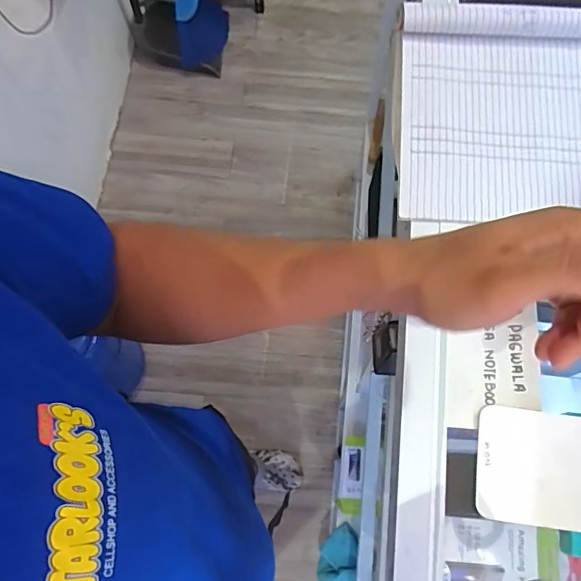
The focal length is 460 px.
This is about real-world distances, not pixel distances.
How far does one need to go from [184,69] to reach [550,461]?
6.114 feet

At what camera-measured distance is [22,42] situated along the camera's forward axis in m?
1.155

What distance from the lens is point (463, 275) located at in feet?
0.744

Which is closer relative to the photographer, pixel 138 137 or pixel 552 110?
pixel 552 110

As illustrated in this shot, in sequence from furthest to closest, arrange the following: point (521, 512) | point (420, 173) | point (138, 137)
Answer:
1. point (138, 137)
2. point (420, 173)
3. point (521, 512)

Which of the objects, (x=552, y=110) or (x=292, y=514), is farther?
(x=292, y=514)

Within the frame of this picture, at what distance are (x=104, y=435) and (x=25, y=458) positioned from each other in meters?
0.037

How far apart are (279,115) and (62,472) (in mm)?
1773

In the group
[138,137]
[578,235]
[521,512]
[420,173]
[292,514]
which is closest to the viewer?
[578,235]

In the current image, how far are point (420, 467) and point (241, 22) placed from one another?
78.10 inches

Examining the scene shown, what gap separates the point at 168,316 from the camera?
0.366 meters

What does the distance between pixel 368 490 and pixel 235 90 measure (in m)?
1.533

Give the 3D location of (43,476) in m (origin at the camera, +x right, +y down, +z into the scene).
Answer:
(-0.094, 0.072, 0.171)

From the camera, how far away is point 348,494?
0.977m

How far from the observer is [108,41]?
1.616 m

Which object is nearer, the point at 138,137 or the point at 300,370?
the point at 300,370

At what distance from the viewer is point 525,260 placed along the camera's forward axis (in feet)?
0.687

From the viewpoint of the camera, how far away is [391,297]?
0.883 ft

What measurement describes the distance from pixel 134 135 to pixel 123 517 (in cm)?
173.5

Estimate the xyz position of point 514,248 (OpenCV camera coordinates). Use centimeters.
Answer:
(10.5, -1.7, 21.6)

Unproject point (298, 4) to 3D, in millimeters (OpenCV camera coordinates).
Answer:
(44, -1099, 2060)

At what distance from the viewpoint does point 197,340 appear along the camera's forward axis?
0.374 meters

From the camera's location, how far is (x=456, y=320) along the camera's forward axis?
0.793ft
